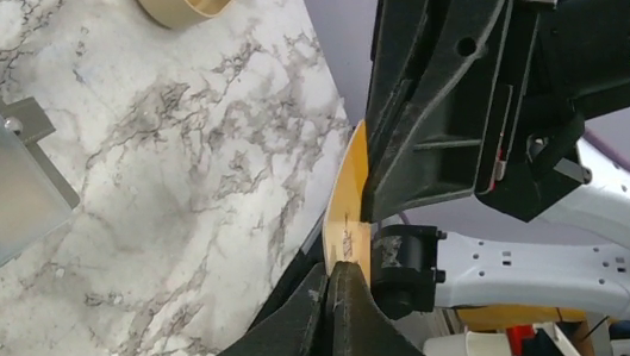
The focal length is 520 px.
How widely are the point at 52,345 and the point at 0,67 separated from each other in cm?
16.6

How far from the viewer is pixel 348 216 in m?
0.162

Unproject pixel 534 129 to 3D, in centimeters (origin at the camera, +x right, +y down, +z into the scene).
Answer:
(13.8, -3.1, 31.5)

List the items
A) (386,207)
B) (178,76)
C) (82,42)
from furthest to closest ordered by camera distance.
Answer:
(178,76)
(82,42)
(386,207)

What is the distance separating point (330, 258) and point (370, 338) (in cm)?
5.7

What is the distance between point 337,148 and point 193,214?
310mm

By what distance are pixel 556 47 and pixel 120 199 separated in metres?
0.298

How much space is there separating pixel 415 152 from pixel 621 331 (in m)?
0.843

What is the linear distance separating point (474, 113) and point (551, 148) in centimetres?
13.3

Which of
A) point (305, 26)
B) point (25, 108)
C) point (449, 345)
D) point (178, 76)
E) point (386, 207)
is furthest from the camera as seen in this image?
point (449, 345)

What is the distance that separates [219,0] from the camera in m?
0.478

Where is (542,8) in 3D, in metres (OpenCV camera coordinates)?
(0.098, -0.073, 0.219)

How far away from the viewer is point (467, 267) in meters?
0.478

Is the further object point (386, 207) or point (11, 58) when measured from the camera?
point (11, 58)

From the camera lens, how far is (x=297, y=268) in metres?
0.562

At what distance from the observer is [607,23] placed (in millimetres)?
264

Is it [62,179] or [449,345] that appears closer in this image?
[62,179]

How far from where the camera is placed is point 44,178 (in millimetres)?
292

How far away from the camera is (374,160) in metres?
0.181

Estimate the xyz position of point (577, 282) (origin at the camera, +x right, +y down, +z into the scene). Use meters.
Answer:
(0.240, 0.096, 0.449)

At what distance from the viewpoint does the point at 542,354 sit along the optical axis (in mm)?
1477

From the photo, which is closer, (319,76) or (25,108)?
(25,108)

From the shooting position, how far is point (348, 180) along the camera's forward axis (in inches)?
6.52
